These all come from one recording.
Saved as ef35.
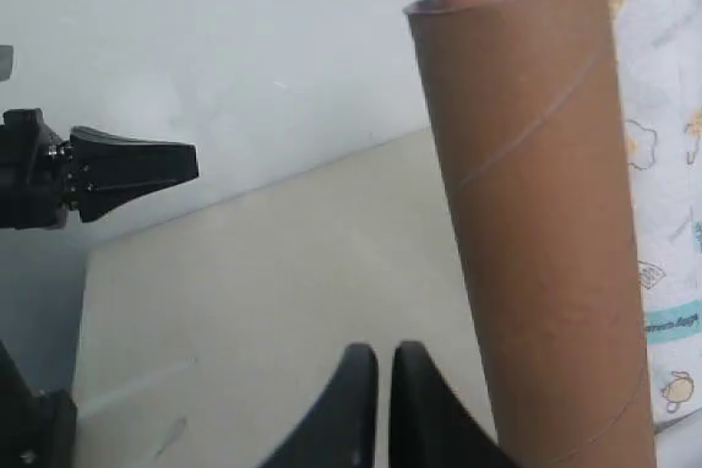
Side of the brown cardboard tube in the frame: right.
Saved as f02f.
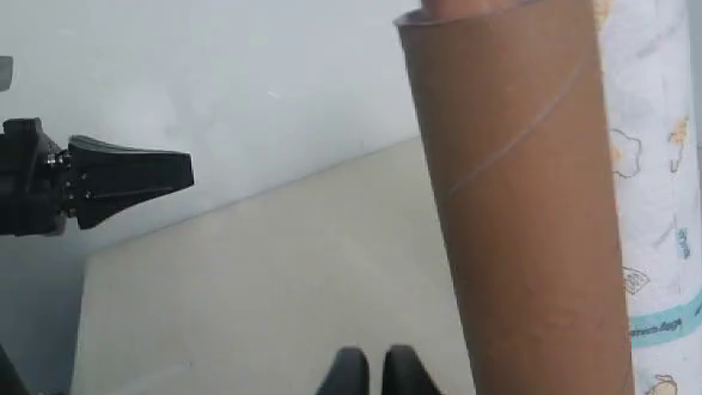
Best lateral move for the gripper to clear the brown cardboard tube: left.
